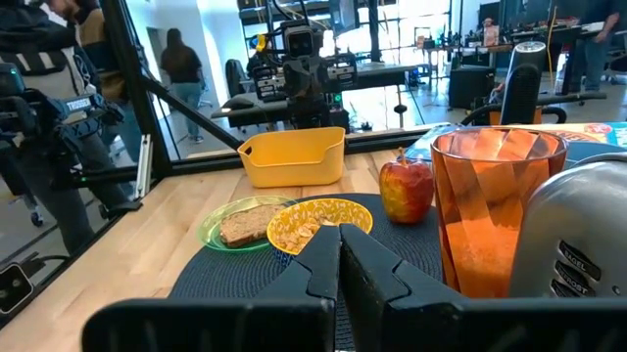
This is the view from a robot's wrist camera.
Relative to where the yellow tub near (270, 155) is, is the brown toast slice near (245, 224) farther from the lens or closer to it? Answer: closer
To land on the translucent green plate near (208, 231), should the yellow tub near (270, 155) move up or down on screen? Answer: down
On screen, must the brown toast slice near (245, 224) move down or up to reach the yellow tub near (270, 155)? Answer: up
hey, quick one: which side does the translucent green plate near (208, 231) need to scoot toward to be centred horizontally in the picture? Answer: right
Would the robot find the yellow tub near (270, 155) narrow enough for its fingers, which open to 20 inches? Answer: yes
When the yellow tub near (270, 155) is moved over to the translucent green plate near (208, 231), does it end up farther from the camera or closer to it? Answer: closer
